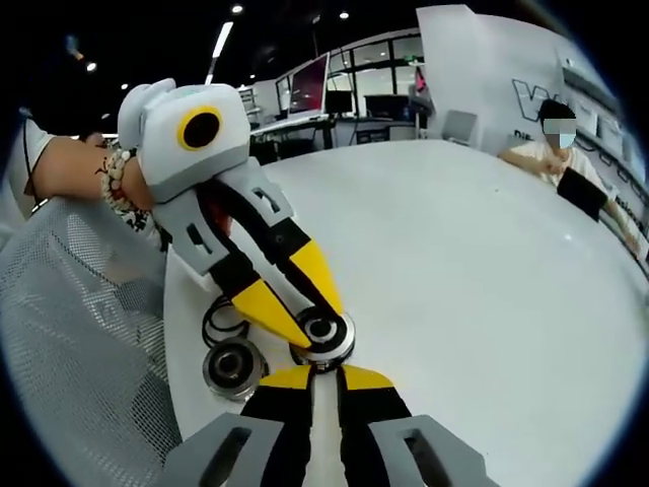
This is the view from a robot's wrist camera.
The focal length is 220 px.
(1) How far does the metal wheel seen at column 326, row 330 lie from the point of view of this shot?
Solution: 12.7 cm
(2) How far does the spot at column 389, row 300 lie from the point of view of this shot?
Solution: 16.3 cm
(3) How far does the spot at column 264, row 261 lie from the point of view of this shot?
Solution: 21.4 cm
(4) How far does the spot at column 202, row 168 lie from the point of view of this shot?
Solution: 10.9 cm
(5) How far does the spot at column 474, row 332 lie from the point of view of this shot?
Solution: 12.9 cm
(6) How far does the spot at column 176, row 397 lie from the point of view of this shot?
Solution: 10.2 cm
